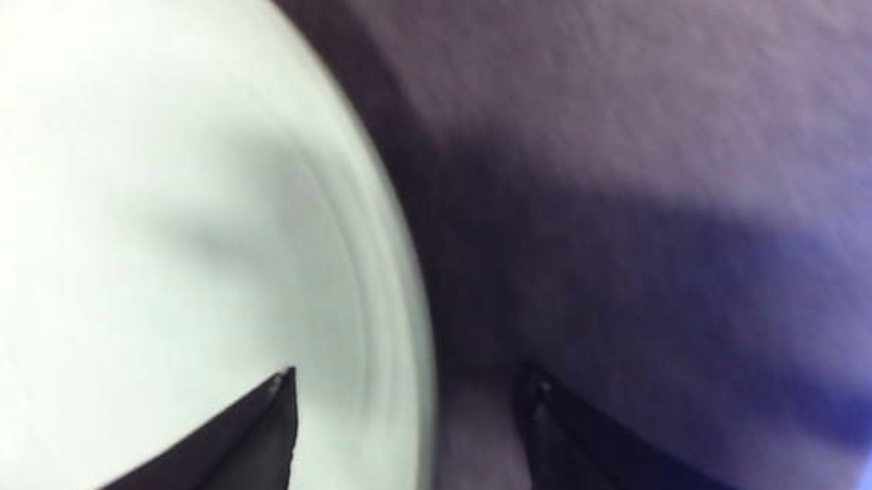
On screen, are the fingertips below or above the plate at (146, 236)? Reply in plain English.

The fingertips appear below the plate at (146, 236) in the camera image.

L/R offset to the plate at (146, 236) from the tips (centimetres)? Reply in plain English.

The left/right displacement of the plate at (146, 236) relative to the tool tip is 6.7 centimetres to the left.

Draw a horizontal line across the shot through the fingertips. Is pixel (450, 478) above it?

No.

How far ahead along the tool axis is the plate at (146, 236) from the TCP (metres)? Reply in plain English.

In the pointing direction, the distance still to close between the jaws and the plate at (146, 236) is 0.050 metres.

